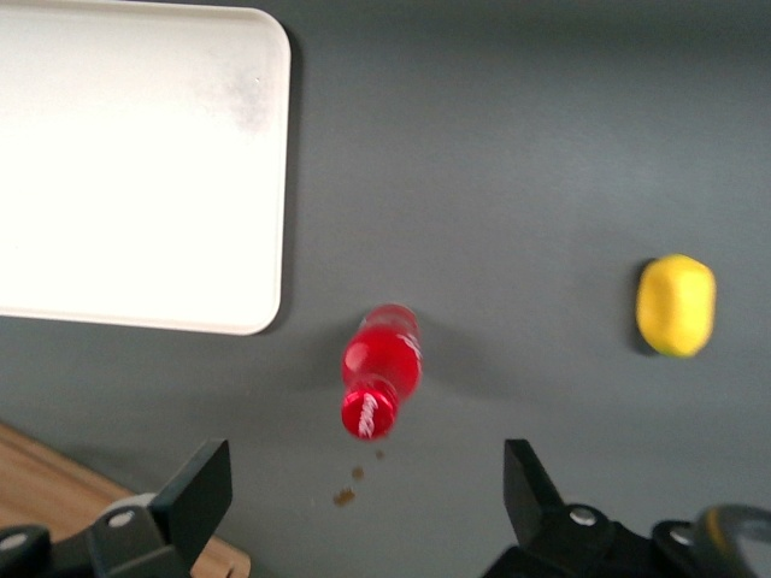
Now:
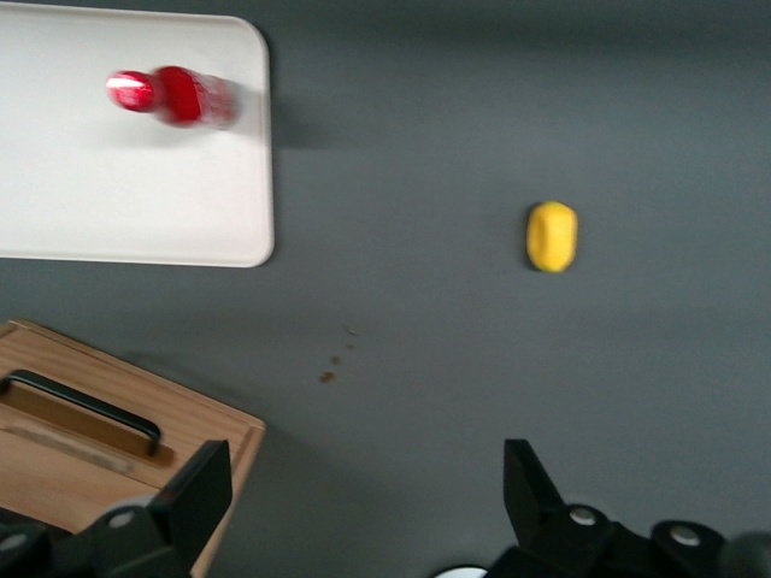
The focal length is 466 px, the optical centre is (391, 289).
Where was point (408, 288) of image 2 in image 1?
[466, 373]
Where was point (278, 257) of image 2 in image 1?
[287, 320]
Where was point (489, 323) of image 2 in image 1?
[581, 428]
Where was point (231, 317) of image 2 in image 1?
[218, 403]
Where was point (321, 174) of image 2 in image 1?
[352, 211]
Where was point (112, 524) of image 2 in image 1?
on the gripper
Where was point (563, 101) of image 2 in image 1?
[684, 121]
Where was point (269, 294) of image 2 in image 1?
[271, 373]
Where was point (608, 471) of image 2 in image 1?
out of view
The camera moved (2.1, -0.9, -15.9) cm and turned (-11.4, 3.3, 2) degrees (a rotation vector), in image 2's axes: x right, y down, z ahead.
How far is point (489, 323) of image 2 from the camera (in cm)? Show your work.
In image 1: (581, 428)
Lens distortion: small
Corrected for the turn = (581, 428) rotated by (11.4, -3.3, -2) degrees = (547, 324)
Parallax in x = 547 − 489 = 58 px
Pixels from centre = 547 − 391 = 156 px
Depth = (focal length × move right − pixels from centre × move ahead) / parallax = (466 × 2.1 − 156 × (-15.9)) / 58 = (978.6 − (-2480.4)) / 58 = 3459 / 58 = 59.6 cm
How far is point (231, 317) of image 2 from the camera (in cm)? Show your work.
In image 1: (218, 403)
Lens distortion: small
Corrected for the turn = (218, 403) rotated by (11.4, -3.3, -2) degrees = (195, 316)
Parallax in x = 195 − 231 = -36 px
Pixels from centre = 195 − 391 = -196 px
Depth = (focal length × move right − pixels from centre × move ahead) / parallax = (466 × 2.1 − (-196) × (-15.9)) / (-36) = (978.6 − 3116.4) / (-36) = -2137.8 / (-36) = 59.4 cm
